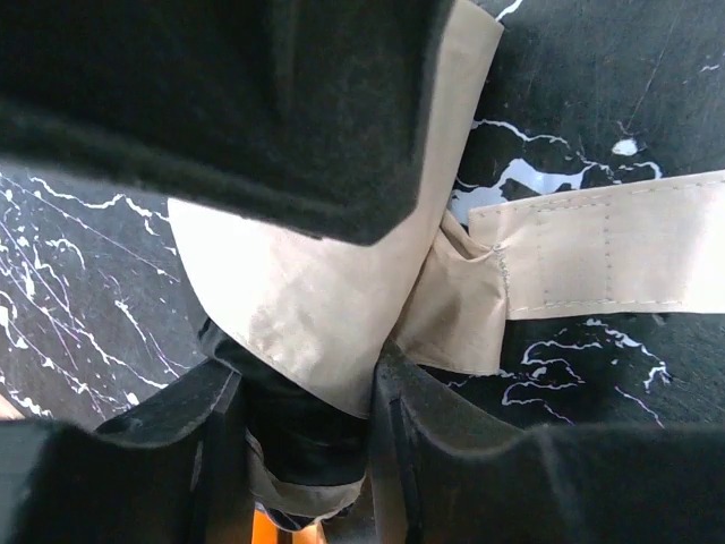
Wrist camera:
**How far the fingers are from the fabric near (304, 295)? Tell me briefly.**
Straight-line range from the fingertips to the fabric near (304, 295): 0.052 m.

